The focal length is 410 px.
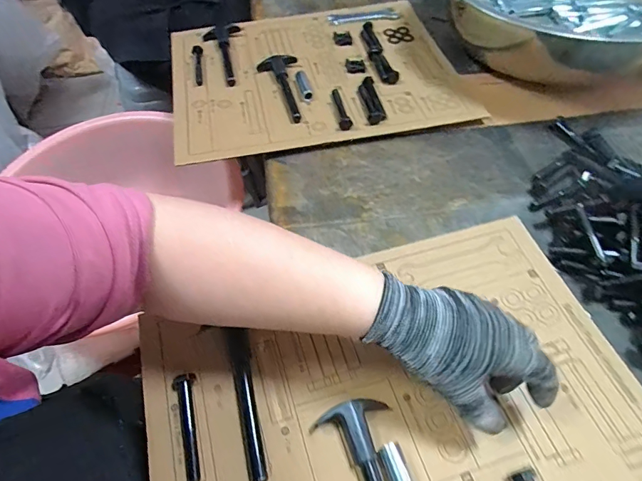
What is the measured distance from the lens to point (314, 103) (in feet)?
1.752

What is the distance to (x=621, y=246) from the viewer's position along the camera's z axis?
395 millimetres

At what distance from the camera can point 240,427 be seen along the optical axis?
312 millimetres

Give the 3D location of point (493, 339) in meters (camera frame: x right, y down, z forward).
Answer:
(0.108, 0.062, 0.266)

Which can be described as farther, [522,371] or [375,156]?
[375,156]

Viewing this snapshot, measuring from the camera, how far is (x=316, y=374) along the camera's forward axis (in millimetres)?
335

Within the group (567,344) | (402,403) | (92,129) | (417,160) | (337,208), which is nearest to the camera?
(402,403)

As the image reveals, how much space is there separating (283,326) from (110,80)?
182.7 centimetres

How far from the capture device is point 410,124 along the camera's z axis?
0.512 metres

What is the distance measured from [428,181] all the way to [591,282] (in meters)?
0.180

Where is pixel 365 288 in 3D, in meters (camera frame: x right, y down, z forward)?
(0.029, 0.032, 0.275)

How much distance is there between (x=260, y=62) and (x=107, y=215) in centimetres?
42.6

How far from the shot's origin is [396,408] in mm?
323

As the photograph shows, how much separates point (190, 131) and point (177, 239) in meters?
0.314

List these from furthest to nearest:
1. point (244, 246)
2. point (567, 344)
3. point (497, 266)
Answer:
point (497, 266) → point (567, 344) → point (244, 246)

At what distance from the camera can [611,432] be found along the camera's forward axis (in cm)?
32.1

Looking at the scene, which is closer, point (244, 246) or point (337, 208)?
point (244, 246)

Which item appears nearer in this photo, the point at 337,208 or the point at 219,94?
the point at 337,208

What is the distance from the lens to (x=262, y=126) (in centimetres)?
50.7

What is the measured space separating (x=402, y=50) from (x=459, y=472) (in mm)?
543

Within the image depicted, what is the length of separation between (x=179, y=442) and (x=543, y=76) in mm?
596

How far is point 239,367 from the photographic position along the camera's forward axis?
334mm

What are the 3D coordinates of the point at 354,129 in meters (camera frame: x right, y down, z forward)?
(0.039, -0.134, 0.499)
